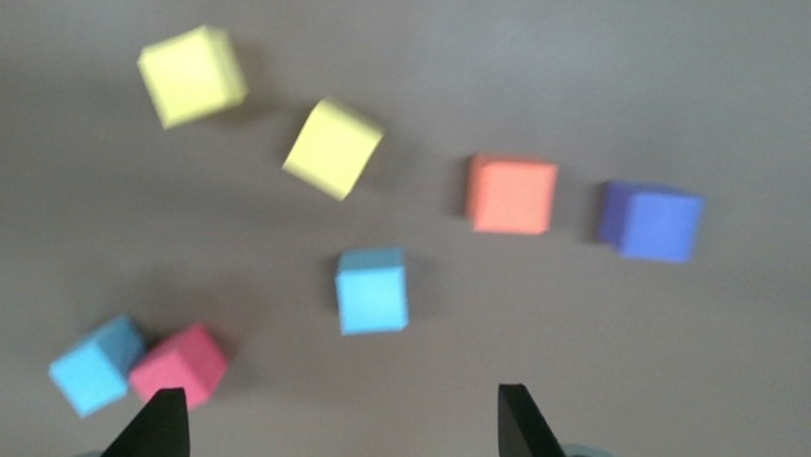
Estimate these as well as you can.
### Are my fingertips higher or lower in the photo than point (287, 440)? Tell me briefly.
In the photo, the fingertips appear higher than point (287, 440).

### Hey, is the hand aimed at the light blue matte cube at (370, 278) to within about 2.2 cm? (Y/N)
N

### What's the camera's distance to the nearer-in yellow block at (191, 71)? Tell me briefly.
Estimated at 44.6 cm.

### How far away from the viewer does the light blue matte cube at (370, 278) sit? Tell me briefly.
Maybe 49.0 cm.

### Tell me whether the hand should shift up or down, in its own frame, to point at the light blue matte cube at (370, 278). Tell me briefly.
The gripper should go down.

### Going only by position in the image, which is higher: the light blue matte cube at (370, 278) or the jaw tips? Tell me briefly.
The light blue matte cube at (370, 278) is higher in the image.

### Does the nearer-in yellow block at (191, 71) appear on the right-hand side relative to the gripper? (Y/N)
N

